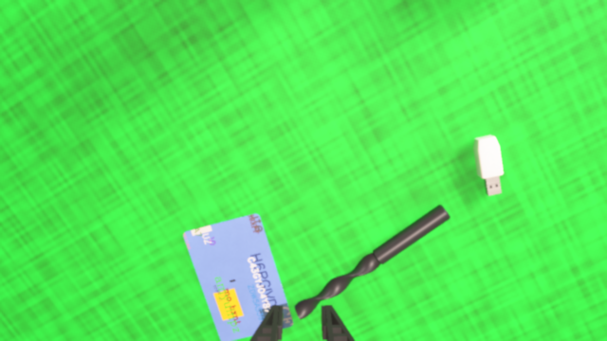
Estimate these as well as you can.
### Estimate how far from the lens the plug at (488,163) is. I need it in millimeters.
The plug at (488,163) has a depth from the camera of 265 millimeters.

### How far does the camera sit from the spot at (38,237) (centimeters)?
The camera is separated from the spot at (38,237) by 29.9 centimeters.

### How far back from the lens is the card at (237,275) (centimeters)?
The card at (237,275) is at a depth of 29.8 centimeters.

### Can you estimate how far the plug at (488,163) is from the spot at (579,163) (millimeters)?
Taking depth into account, the spot at (579,163) and the plug at (488,163) are 61 millimeters apart.

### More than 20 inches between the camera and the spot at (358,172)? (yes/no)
no

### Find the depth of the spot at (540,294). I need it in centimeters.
Looking through the camera, the spot at (540,294) is about 29.3 centimeters away.

